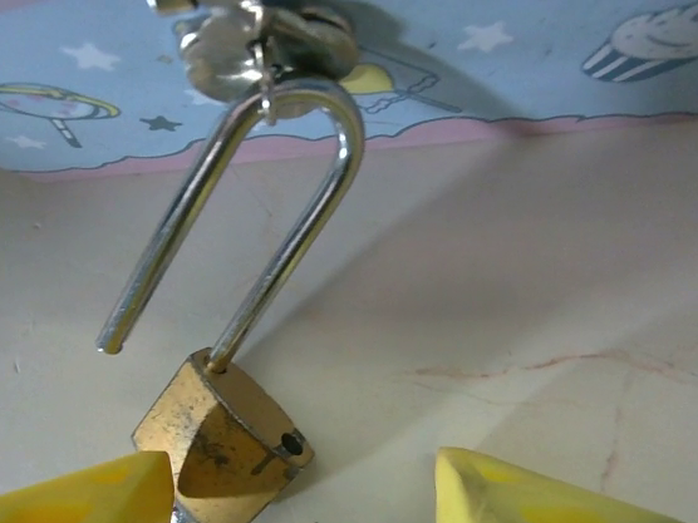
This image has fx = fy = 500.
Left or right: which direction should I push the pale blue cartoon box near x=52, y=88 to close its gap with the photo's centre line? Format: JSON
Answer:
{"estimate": "right"}
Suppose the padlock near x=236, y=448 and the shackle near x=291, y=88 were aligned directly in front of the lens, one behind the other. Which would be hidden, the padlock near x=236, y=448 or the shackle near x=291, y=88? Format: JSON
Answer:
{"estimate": "the padlock"}
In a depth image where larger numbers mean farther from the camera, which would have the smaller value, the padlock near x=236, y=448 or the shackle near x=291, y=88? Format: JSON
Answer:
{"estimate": "the shackle"}
